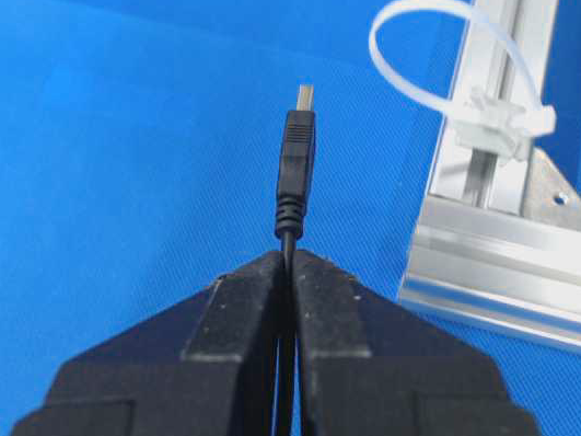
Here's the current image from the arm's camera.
Q: For this image, is the camera closer to pixel 542,183 or not, when compared with pixel 57,79?
A: yes
Q: For this image, is the camera closer to pixel 89,420 or not, when compared with pixel 459,213?
A: yes
Q: For this image, is the camera closer to pixel 42,431 or not, when compared with pixel 184,217?
A: yes
Q: Distance between pixel 542,183 and pixel 57,79 please
A rough figure will do. Write numbers in words.
A: one hundred eighty-eight millimetres
